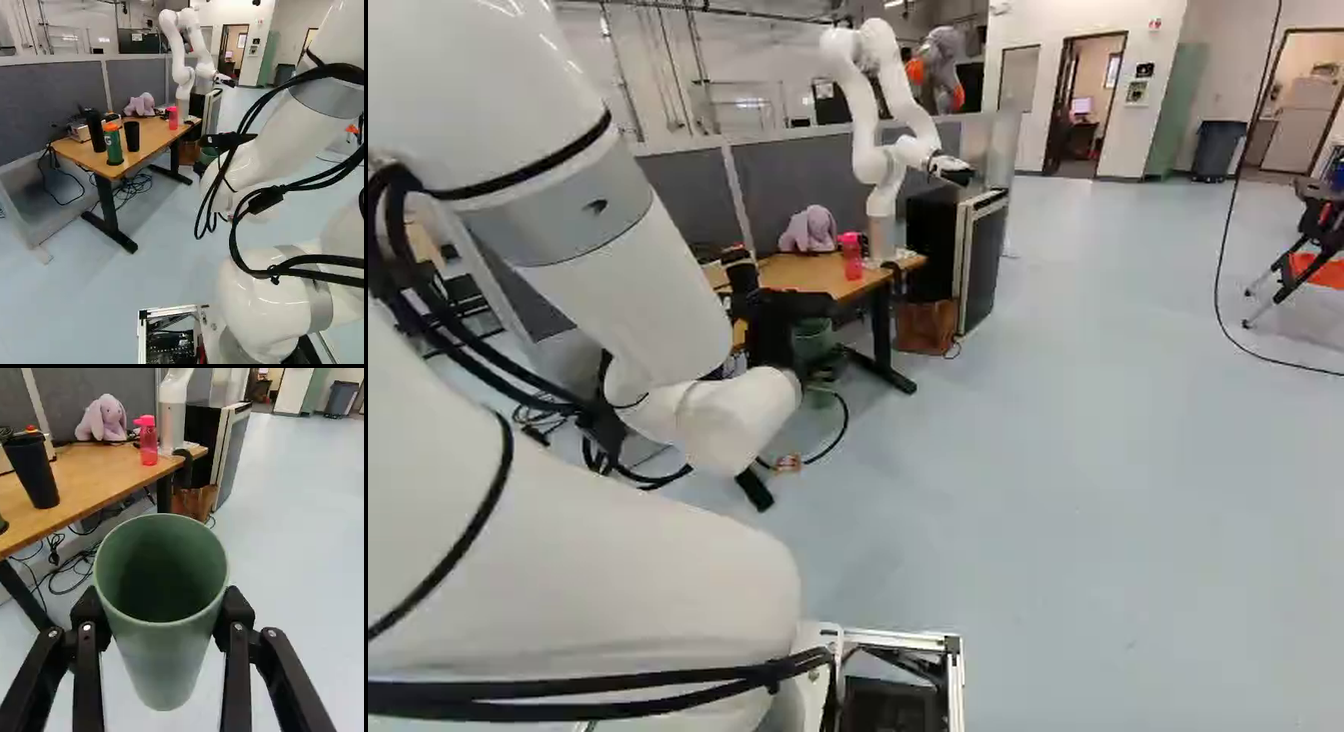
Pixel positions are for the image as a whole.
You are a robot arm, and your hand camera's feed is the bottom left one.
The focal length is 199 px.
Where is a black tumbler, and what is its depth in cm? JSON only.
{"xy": [31, 471], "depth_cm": 48.1}
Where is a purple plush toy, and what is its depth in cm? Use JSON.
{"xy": [102, 419], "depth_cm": 92.1}
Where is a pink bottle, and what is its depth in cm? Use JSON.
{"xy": [148, 443], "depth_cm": 75.0}
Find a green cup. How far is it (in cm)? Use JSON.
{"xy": [162, 656], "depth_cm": 10.9}
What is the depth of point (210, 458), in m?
1.511
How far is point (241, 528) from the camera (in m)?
1.595
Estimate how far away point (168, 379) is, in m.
0.803
